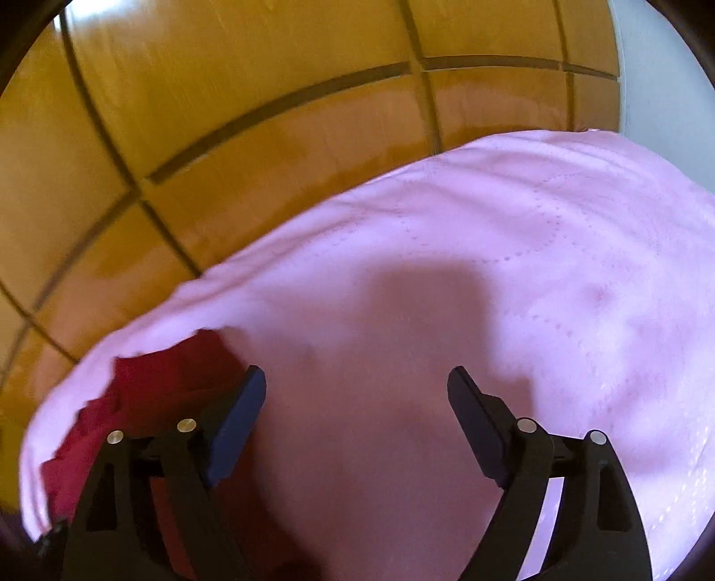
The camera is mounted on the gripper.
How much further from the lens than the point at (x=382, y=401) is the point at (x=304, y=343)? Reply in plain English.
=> The gap is 3.8cm.
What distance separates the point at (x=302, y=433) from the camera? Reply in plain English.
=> That's 14.4cm.
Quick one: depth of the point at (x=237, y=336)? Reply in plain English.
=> Somewhere near 20.8cm.
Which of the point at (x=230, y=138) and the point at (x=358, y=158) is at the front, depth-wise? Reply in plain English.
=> It looks like the point at (x=230, y=138) is nearer.
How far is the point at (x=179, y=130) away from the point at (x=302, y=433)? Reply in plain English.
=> My estimate is 31.5cm.
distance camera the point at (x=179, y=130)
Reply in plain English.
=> 21.2cm, roughly.
